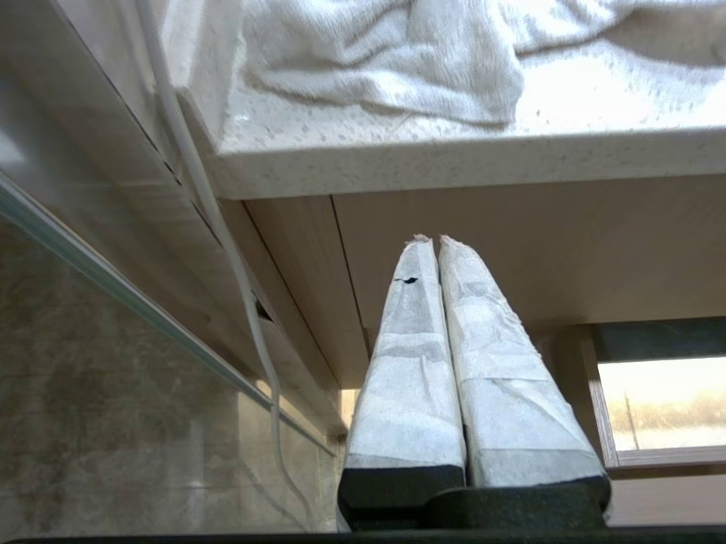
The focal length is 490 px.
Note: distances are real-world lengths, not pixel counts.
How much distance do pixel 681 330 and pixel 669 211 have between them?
1.579 ft

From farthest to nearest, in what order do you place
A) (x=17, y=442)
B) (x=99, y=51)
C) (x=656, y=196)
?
1. (x=17, y=442)
2. (x=656, y=196)
3. (x=99, y=51)

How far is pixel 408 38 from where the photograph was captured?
0.244 metres

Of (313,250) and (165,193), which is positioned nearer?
(165,193)

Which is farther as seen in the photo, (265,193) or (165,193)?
(265,193)

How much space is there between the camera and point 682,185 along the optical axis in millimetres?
321

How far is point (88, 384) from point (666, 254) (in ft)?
3.042

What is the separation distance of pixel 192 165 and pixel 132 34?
0.060 metres

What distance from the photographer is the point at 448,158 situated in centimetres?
26.2

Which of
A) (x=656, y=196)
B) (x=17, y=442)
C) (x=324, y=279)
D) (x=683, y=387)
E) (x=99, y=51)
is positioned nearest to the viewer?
(x=99, y=51)

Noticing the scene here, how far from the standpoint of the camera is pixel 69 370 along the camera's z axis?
906 millimetres

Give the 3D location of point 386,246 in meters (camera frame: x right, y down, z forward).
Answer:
(0.018, -0.020, 0.388)

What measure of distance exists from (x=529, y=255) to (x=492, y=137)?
0.190 m

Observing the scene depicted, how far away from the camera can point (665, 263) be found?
0.436 m

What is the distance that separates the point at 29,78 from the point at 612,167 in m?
0.284

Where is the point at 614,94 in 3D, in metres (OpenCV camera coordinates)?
(0.132, -0.093, 0.248)

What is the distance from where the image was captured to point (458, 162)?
0.267 m

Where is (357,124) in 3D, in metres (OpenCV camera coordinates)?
(-0.003, -0.075, 0.250)

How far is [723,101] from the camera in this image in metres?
0.244

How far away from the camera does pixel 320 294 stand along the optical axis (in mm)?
460

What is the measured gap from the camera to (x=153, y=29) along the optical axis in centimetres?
20.4

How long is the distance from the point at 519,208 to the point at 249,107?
7.69 inches

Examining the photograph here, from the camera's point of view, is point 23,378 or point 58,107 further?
point 23,378
